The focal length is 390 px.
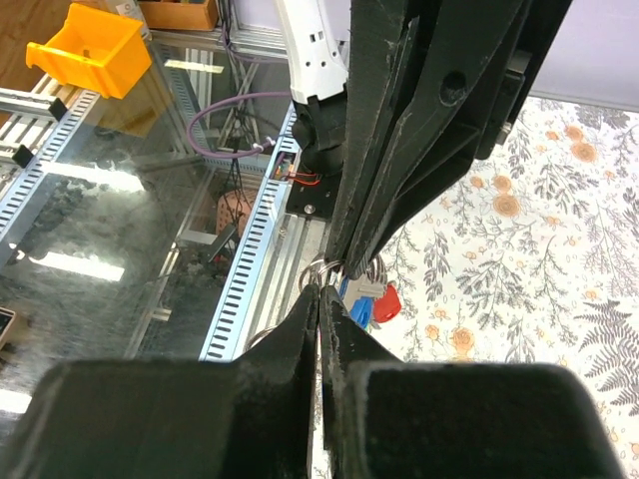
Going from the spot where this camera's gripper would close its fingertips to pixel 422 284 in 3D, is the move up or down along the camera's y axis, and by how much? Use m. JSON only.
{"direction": "down", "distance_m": 0.036}

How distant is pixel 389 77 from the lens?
128mm

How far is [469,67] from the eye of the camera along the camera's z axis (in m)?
0.116

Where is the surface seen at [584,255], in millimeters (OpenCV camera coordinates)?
(366, 17, 541)

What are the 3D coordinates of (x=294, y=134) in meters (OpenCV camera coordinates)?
(-0.039, -0.146, 0.519)

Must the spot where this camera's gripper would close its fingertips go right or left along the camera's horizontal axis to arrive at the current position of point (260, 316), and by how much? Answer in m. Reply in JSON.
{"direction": "left", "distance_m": 0.080}

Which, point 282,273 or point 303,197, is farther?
point 303,197

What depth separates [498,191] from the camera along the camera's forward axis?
1.940ft

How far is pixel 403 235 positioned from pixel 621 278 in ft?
0.980

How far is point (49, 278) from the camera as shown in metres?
0.526

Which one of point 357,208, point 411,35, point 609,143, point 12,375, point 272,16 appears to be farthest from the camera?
point 272,16

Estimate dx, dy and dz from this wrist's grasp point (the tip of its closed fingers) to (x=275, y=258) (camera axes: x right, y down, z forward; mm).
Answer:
(-65, 2, 390)

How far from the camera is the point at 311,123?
18.99 inches

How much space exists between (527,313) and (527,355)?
0.180ft

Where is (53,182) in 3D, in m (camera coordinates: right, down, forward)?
(-0.417, -0.096, 0.598)

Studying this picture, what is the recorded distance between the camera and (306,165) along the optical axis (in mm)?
588

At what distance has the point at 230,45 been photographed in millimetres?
746

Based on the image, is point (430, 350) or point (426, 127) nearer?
point (426, 127)

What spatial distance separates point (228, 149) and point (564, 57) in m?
0.607

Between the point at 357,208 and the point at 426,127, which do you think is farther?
the point at 357,208

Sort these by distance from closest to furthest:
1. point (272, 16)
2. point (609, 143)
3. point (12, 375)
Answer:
point (12, 375)
point (609, 143)
point (272, 16)

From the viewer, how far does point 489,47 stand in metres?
0.110

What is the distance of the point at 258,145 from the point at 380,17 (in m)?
0.527

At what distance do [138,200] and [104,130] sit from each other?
6.53 inches

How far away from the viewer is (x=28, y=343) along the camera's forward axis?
0.487 metres

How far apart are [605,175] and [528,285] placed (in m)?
0.249

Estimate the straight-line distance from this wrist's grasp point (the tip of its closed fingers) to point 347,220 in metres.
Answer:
0.030
